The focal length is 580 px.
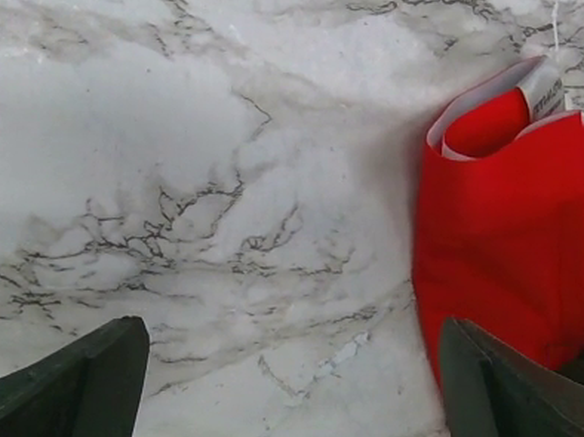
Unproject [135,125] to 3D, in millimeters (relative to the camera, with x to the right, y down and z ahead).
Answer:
(-53, -31, 202)

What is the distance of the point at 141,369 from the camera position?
14.6cm

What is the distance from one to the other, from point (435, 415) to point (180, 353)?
0.134m

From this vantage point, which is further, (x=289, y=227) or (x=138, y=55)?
(x=289, y=227)

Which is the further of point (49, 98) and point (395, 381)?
point (395, 381)

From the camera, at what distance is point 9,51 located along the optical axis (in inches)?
7.25

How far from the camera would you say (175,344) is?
0.221 metres

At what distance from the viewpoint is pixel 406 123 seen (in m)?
0.240

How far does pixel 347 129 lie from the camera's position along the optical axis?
231 mm

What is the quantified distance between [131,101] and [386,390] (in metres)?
0.166

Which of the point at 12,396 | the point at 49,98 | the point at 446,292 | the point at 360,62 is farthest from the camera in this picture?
the point at 446,292

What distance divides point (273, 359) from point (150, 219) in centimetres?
7.7

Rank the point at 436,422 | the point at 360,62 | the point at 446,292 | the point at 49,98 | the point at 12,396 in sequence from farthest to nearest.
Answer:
the point at 436,422, the point at 446,292, the point at 360,62, the point at 49,98, the point at 12,396

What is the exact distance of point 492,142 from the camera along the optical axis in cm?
23.2

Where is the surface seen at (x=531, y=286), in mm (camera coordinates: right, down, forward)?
(107, 30, 254)

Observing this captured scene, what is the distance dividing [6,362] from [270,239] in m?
0.103

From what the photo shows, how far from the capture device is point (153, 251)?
0.212 meters

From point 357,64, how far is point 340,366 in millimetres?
127

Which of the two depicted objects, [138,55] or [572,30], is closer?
[138,55]

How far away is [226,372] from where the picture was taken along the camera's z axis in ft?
0.760

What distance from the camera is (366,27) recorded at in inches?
8.87

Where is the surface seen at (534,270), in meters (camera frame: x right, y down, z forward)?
(0.107, 0.023, 0.250)

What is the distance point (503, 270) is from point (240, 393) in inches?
4.86
